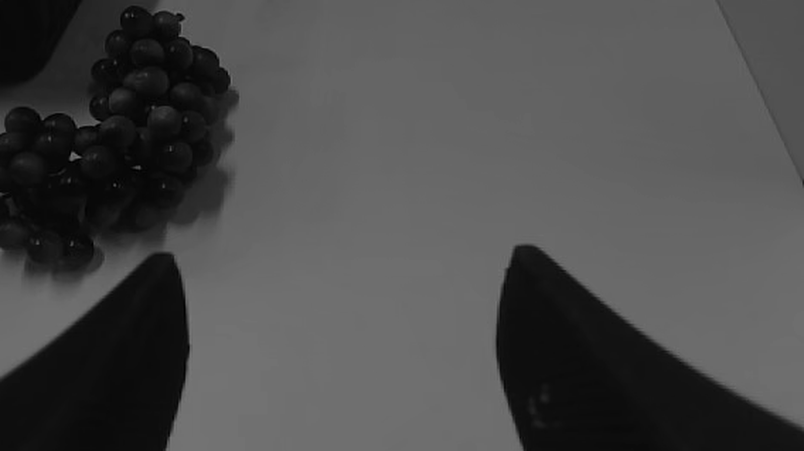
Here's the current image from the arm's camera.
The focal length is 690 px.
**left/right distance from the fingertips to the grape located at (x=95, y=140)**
13.3 cm to the left

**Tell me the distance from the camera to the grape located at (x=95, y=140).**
approximately 38.2 cm

